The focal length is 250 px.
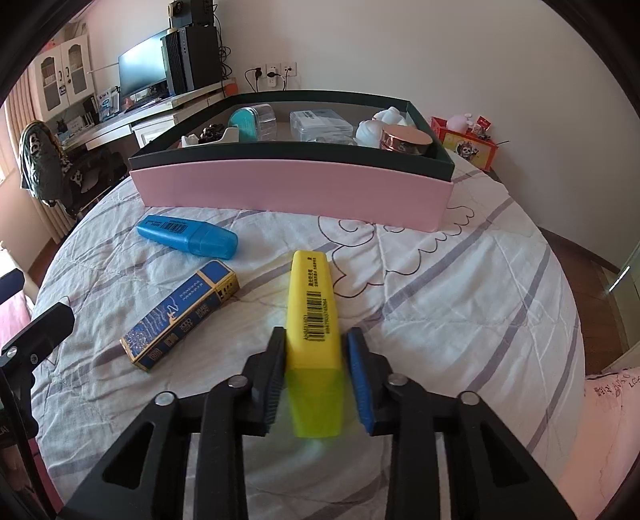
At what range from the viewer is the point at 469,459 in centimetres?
4.1

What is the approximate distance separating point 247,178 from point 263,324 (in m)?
0.110

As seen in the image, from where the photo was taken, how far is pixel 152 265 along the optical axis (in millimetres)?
155

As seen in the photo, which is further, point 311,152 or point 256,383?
point 311,152

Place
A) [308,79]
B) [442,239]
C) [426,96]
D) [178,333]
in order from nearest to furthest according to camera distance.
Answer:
1. [178,333]
2. [442,239]
3. [426,96]
4. [308,79]

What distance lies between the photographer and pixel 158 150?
0.202 m

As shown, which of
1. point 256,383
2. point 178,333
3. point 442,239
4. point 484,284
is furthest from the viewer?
point 442,239

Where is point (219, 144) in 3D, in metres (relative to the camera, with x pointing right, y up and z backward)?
(-0.070, 0.095, -0.153)

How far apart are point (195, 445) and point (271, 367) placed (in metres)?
0.061

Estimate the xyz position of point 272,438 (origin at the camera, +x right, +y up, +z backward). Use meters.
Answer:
(-0.019, -0.073, -0.091)

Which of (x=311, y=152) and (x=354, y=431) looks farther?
(x=311, y=152)

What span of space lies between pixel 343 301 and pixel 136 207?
0.237 meters

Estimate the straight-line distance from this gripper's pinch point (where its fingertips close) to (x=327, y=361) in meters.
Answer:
0.032

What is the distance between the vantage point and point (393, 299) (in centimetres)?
13.6

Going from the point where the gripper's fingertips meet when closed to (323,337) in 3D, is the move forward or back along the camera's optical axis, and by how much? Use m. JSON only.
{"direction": "back", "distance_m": 0.022}

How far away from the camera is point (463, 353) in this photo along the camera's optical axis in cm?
11.2

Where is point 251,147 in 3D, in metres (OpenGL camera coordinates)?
(-0.044, 0.088, -0.152)

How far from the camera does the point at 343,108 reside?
0.997 ft

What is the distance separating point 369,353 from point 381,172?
0.377 feet

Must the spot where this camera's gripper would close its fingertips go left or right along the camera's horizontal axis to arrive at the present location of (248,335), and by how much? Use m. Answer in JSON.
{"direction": "left", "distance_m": 0.036}

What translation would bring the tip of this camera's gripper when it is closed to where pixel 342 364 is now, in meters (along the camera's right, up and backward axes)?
(0.010, -0.002, 0.029)

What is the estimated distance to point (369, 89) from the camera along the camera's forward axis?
98.8 cm

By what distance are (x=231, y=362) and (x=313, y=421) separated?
5.1 cm

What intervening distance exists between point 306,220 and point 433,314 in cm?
11.1

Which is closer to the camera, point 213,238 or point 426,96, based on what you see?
point 213,238

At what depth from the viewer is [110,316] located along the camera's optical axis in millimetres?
125

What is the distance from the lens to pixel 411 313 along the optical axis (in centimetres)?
13.0
